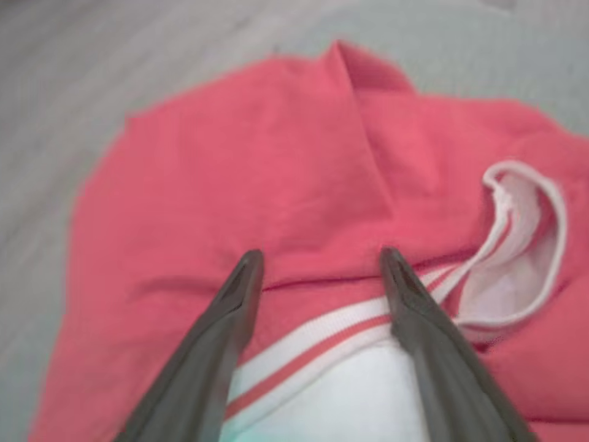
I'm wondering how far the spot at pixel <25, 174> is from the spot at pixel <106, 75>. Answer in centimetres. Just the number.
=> 37.5
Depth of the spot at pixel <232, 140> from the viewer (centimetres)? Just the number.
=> 13.3
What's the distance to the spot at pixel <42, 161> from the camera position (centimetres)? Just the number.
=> 78.5
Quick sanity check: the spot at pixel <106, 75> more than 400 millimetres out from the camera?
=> yes
